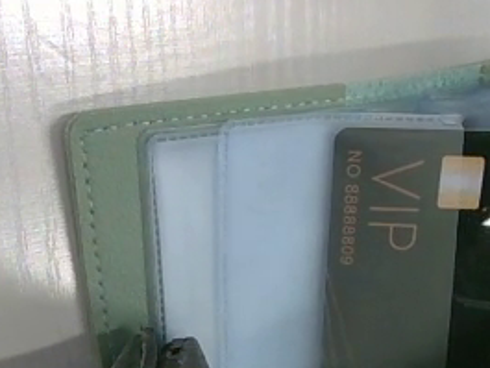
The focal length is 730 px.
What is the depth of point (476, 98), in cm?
18.7
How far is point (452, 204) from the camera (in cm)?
15.1
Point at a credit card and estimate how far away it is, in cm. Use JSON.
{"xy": [402, 180], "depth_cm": 15.4}
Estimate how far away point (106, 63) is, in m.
0.139
